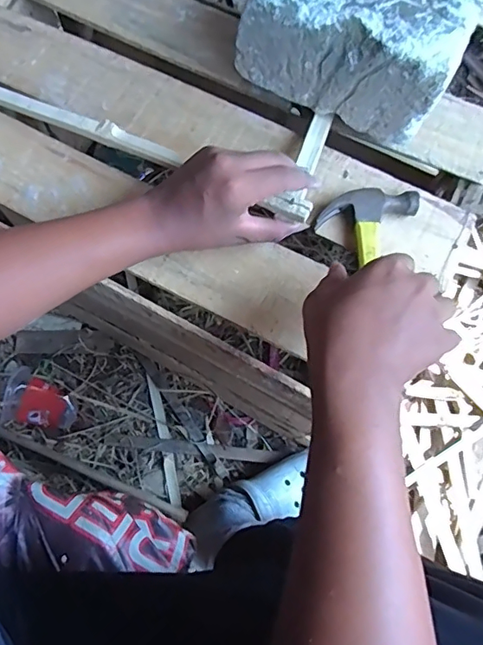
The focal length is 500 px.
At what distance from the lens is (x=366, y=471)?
0.286 metres

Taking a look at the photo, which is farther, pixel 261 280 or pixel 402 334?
pixel 261 280

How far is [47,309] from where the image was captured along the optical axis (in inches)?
15.97

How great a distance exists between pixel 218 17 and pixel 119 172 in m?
0.224

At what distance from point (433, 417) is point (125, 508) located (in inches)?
18.08

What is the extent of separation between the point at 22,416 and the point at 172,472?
0.243 meters

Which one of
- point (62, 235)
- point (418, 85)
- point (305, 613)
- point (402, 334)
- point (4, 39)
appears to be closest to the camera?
point (305, 613)

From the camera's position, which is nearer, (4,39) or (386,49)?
(386,49)

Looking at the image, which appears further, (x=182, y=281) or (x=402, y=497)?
(x=182, y=281)

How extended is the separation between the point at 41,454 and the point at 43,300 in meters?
0.441

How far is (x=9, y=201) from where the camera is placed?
1.556 feet

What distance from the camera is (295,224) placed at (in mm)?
449

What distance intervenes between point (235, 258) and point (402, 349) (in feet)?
0.652

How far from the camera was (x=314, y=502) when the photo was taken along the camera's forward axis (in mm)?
293

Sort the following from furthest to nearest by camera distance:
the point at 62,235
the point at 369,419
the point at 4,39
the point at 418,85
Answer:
the point at 4,39
the point at 418,85
the point at 62,235
the point at 369,419

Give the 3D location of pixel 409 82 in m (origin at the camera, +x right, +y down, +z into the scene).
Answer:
(0.145, -0.208, 0.435)

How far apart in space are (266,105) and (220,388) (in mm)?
365

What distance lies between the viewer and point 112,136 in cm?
47.1

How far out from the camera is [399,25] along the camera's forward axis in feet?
1.403

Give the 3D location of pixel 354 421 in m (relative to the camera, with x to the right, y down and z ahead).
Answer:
(0.065, 0.057, 0.301)

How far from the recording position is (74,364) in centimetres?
78.7

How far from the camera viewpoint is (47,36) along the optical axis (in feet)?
1.746

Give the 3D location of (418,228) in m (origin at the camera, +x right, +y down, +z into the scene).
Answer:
(0.172, -0.093, 0.501)
